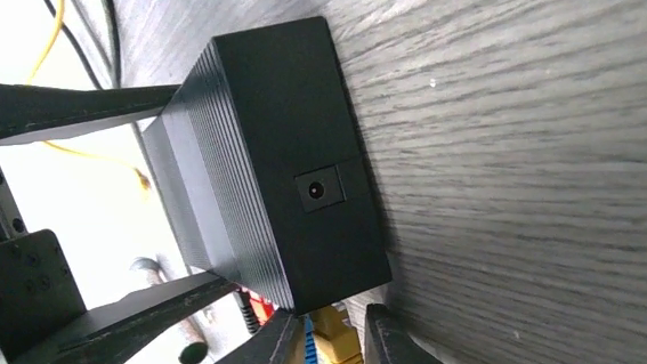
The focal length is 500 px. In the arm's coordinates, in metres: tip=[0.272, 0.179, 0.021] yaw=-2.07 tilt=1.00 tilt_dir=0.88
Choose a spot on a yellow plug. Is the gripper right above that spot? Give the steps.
Yellow plug: at (347, 361)
Spot straight below the gripper: (335, 309)
Offset right in the image: about 0.011 m
Offset up in the image: about -0.012 m
Image right, in the arm's axes = (cos(yaw), sin(yaw)) = (cos(-2.07), sin(-2.07)) = (-0.479, -0.878)
Image up, in the arm's axes = (-sin(yaw), cos(yaw)) = (0.878, -0.479)
Move = offset right * image right + offset up * image up = 0.011 * (-0.479, -0.878) + (-0.012) * (0.878, -0.479) = (-0.016, -0.004) m
Goal = tip + move = (0.272, 0.179) + (-0.016, -0.004) = (0.256, 0.175) m
Length of the move = sqrt((-0.016)^2 + (-0.004)^2) = 0.016 m
Lined up (within 0.02 m)? 0.016 < 0.02, so yes
